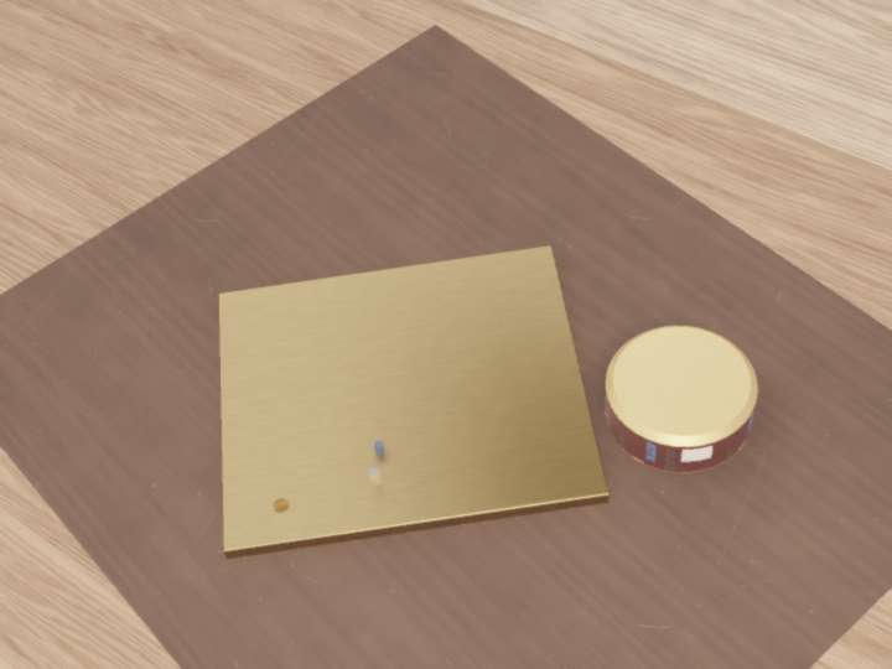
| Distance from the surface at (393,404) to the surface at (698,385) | 17.8 cm |
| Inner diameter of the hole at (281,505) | 0.9 cm |
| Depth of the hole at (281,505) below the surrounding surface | 0.8 cm |
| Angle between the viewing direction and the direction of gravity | 39 degrees |
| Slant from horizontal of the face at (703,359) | 0 degrees |
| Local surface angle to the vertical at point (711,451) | 0 degrees |
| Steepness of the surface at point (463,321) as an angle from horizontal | 0 degrees |
